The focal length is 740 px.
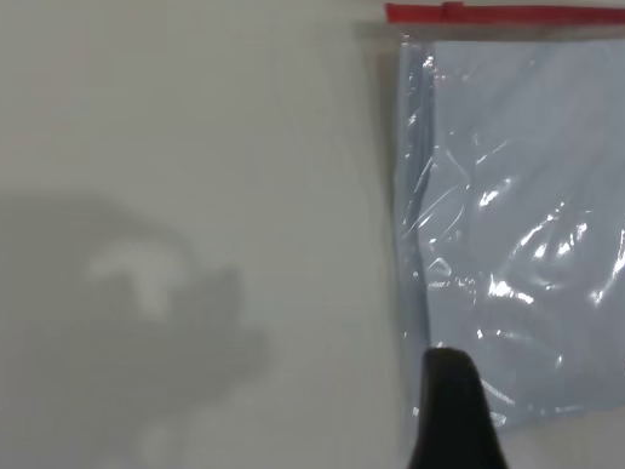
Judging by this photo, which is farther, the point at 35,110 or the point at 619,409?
the point at 619,409

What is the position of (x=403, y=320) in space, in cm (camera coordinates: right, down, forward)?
(5.1, 4.8, 41.2)

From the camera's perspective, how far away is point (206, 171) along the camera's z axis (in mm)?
381

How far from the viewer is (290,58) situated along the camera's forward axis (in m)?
0.397

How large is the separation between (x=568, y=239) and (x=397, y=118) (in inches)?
5.06

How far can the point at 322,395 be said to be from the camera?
397mm

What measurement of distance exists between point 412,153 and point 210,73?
11.9 cm

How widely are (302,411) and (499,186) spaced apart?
17.1cm

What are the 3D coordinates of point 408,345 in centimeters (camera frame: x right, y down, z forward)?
(5.4, 6.2, 41.2)

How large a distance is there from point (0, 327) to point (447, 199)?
24.0 centimetres

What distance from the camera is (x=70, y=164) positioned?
0.361 metres

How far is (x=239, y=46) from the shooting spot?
1.276 feet

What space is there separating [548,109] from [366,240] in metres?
0.139

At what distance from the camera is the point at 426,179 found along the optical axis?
0.416m

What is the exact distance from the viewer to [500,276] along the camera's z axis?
431mm

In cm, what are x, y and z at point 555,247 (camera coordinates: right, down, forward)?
(14.5, 0.8, 44.1)

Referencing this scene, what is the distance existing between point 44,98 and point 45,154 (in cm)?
2.7

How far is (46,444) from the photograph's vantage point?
353 mm

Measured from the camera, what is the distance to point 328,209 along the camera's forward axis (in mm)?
400
